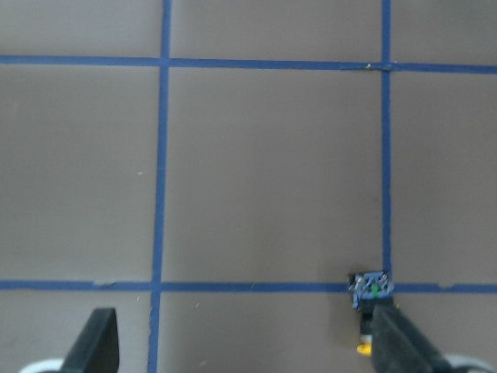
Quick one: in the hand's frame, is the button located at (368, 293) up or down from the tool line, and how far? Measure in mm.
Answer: down by 91 millimetres
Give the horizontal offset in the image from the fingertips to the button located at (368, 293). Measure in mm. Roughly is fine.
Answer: right by 137 millimetres
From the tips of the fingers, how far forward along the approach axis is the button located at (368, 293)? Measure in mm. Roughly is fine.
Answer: 253 millimetres
